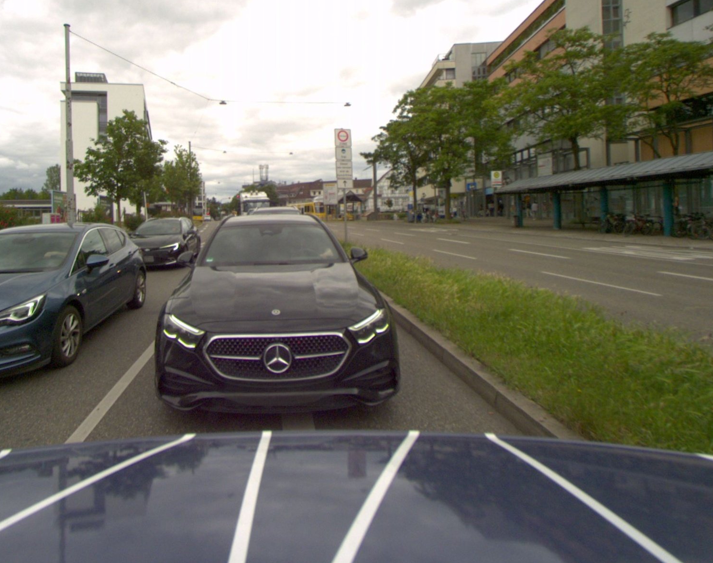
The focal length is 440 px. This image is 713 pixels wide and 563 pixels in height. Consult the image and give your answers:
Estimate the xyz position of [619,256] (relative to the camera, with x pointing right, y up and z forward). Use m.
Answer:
(9.05, 1.08, 17.90)

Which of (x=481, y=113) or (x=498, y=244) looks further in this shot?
(x=481, y=113)

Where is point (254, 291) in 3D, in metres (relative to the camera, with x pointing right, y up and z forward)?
(-0.93, -0.09, 3.81)

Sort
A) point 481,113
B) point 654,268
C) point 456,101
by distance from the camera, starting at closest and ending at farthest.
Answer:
point 654,268 → point 481,113 → point 456,101

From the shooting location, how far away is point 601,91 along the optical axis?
2864cm

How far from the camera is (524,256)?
54.8 ft

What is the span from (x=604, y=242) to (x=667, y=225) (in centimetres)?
300

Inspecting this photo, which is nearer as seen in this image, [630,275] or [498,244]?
[630,275]

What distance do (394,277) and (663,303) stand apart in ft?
15.2

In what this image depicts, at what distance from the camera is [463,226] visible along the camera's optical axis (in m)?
35.9

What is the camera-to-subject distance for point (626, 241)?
22.7 meters

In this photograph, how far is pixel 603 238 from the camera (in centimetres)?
2394

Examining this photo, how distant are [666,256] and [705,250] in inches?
88.5

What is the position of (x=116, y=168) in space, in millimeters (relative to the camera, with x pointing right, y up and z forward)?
(-15324, 7002, 24646)

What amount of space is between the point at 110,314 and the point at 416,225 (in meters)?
36.9

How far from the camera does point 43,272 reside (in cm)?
467

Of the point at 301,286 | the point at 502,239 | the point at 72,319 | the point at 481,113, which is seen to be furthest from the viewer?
the point at 481,113

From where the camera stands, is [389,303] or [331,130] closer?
[389,303]

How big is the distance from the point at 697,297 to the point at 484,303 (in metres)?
5.78

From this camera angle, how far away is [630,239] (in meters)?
23.2

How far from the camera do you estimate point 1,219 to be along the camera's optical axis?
42.9 ft

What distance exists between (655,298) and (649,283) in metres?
2.32

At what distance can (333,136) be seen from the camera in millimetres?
13803
